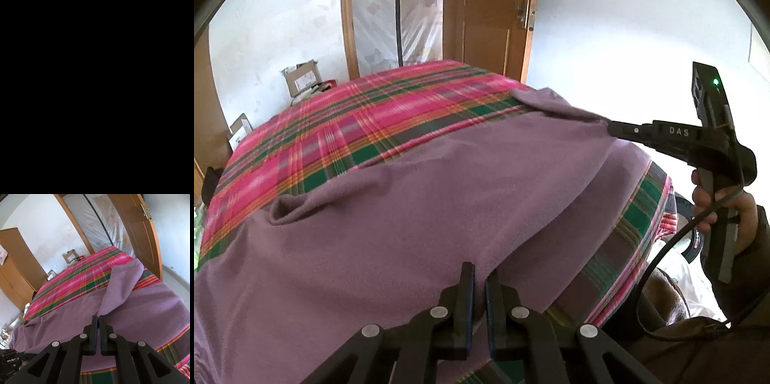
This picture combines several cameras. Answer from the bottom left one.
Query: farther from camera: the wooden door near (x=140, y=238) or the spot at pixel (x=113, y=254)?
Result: I'd go with the wooden door near (x=140, y=238).
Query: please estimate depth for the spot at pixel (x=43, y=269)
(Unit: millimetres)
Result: Around 1548 mm.
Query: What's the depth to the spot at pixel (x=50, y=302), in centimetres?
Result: About 40.3 cm.
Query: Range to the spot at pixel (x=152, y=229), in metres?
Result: Looks like 0.602 m.
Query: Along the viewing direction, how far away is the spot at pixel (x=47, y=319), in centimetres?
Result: Approximately 25.3 cm.
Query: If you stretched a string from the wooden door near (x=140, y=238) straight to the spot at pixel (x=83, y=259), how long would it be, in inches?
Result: Best guess: 37.0 in.
